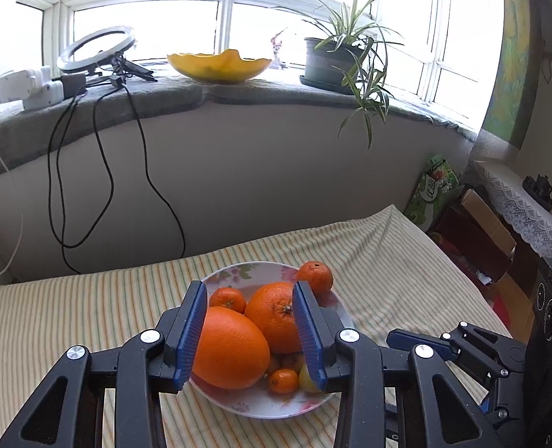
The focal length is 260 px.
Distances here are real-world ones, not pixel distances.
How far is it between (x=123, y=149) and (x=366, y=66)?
1.424 feet

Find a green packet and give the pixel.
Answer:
(433,190)

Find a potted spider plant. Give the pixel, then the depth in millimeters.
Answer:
(332, 59), 452 millimeters

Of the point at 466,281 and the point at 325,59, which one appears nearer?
the point at 466,281

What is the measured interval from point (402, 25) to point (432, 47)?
1.359ft

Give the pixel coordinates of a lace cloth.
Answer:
(522, 211)

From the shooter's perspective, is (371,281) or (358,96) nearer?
(371,281)

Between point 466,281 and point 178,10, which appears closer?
point 466,281

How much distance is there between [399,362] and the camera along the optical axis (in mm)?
67

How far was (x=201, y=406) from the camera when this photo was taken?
0.608 feet

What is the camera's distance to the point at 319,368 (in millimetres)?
70

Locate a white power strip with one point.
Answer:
(27, 86)

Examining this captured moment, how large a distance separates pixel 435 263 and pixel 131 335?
1.513ft

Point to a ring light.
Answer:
(98, 48)

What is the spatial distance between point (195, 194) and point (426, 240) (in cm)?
44.1

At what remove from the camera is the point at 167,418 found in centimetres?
16.8

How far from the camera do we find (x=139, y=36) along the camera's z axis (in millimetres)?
740

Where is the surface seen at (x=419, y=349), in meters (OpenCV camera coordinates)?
(0.049, 0.041, 0.068)

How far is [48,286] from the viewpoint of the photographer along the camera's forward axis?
0.753 ft

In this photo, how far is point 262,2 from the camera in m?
0.842

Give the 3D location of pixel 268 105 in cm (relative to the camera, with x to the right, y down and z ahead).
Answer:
(-0.9, -20.1, 40.3)

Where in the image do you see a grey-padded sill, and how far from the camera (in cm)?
(171, 100), 32.3 cm

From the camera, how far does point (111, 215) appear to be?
14.56 inches
